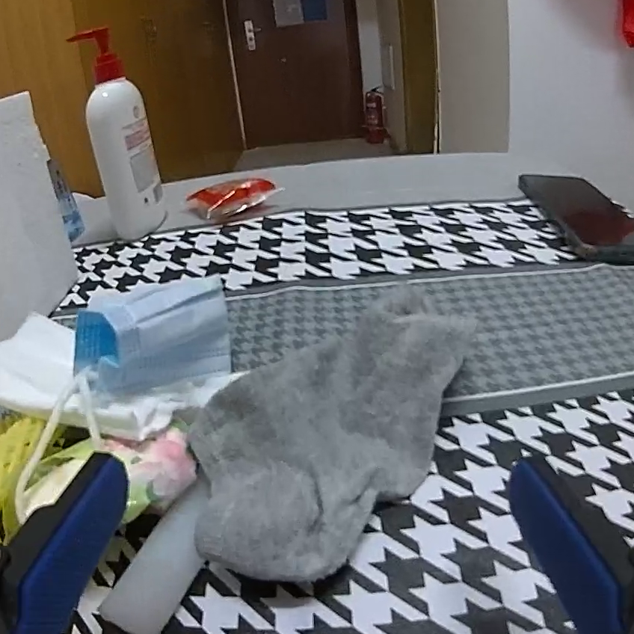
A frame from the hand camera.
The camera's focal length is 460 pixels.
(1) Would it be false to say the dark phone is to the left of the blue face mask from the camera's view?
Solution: Yes.
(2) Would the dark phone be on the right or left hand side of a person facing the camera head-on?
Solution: Left.
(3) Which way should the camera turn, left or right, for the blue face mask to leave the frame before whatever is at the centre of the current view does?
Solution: Right.
